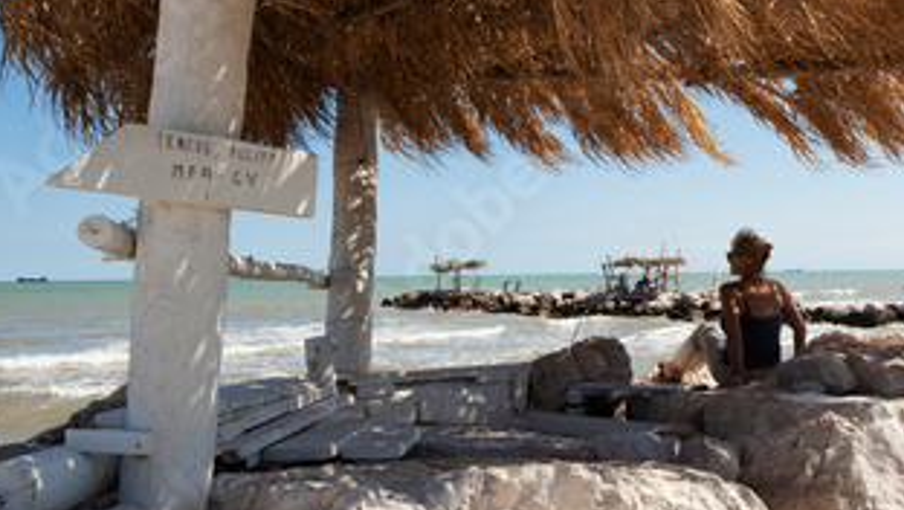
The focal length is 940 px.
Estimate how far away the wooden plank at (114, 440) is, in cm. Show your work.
Edges: (64, 439), (152, 443)
Physical span ≈ 25.6 cm
Span in the image = √((152 - 64)² + (443 - 439)²) = 88 px
Depth = focal length × physical span / span in the image = 940 × 25.6 / 88 = 273.5 cm
